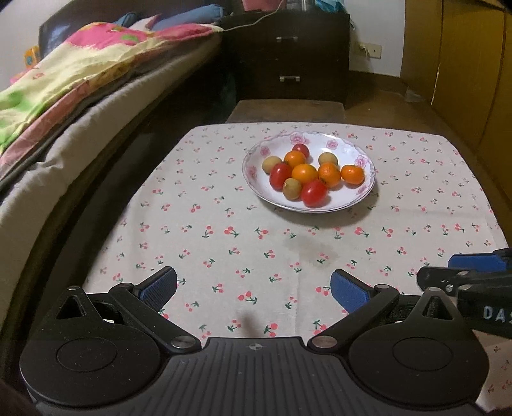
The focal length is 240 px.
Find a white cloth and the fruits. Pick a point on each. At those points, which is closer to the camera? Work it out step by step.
White cloth: at (288, 243), depth: about 27.3 cm
Fruits: at (304, 174), depth: about 30.2 cm
Depths: 27.3 < 30.2
Closer: white cloth
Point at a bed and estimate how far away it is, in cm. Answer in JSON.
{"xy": [80, 80], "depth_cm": 27.2}
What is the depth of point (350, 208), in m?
0.298
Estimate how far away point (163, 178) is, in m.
0.376
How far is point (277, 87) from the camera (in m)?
1.009
